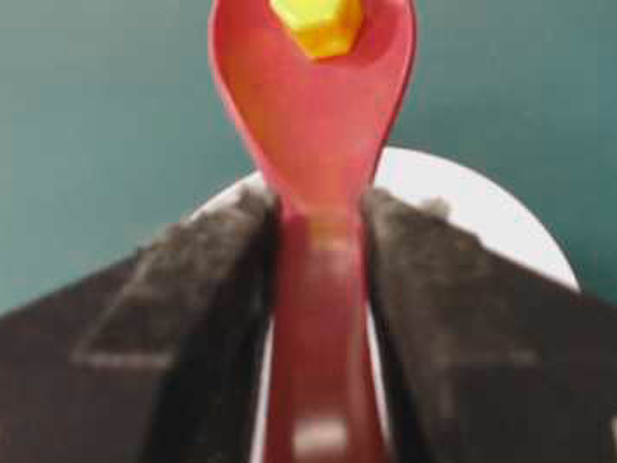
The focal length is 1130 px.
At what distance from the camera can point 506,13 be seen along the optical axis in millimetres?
491

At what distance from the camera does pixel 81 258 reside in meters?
0.477

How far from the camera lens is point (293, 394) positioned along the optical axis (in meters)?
0.148

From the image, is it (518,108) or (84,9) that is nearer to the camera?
(518,108)

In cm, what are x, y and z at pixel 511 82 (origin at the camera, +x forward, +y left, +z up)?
(47.3, -8.6, 6.3)

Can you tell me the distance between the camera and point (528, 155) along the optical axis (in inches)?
17.90

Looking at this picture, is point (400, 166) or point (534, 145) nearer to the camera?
point (400, 166)

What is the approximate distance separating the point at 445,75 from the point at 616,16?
0.077 metres

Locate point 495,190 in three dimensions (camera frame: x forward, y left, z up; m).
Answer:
(0.370, -0.061, 0.013)

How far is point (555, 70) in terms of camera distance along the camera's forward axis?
0.472m

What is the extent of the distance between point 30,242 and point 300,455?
0.364 m

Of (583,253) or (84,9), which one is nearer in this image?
(583,253)

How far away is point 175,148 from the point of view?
49.4 cm

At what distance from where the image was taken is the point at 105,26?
1.759ft

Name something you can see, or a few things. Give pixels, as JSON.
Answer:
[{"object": "yellow hexagonal prism block", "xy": [316, 6]}]

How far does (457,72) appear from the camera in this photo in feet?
1.580

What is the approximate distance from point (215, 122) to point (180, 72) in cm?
3.5

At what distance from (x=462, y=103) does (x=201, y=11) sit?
137mm
